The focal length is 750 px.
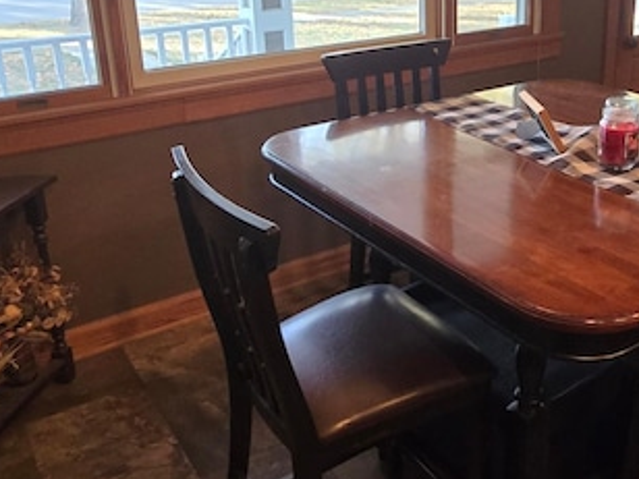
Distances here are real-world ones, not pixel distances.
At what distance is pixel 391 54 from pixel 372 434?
55.1 inches

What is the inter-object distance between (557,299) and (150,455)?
4.56 ft

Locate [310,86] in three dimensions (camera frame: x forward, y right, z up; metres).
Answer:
(2.79, -0.03, 0.58)

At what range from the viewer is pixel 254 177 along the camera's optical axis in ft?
9.25

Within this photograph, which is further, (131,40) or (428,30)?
(428,30)

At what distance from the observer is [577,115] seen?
7.17 ft

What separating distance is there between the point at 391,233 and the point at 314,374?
0.32 m

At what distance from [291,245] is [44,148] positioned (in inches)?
38.2

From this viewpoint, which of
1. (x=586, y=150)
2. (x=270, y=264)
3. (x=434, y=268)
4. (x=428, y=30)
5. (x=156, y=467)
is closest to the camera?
(x=270, y=264)

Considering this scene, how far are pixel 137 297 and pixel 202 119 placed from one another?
0.65m

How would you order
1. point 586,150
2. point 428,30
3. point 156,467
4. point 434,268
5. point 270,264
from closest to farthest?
point 270,264
point 434,268
point 586,150
point 156,467
point 428,30

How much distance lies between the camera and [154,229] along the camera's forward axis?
8.86ft

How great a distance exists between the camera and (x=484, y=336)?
2010 mm

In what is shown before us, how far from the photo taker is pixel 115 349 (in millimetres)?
2725

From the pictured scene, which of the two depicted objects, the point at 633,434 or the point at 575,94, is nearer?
the point at 633,434

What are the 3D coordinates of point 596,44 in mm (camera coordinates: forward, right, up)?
(3425, 1353, 950)

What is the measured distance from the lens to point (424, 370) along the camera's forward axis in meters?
1.53

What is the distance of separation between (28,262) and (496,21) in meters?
2.07

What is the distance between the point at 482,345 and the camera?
199cm

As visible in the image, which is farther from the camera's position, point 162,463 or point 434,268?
point 162,463

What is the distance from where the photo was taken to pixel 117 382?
2.56 metres

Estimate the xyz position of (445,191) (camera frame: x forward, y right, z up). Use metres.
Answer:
(1.71, 0.29, 0.11)

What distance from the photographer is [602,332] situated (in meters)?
1.18
